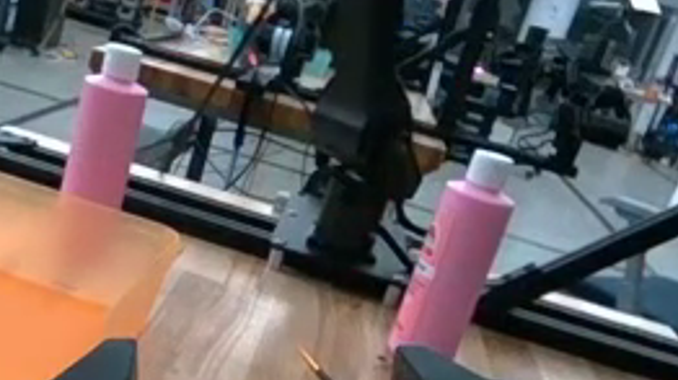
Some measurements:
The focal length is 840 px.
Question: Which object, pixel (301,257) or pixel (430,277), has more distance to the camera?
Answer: Pixel (301,257)

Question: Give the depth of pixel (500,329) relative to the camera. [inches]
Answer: About 33.1 in

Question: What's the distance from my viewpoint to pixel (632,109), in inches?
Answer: About 163.0 in

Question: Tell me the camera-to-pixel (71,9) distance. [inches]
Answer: About 169.5 in

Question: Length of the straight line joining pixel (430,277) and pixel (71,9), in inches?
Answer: About 161.4 in

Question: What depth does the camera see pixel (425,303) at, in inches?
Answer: About 24.4 in

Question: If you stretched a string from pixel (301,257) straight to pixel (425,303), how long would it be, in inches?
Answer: About 7.6 in

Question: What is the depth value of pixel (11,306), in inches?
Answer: About 14.8 in

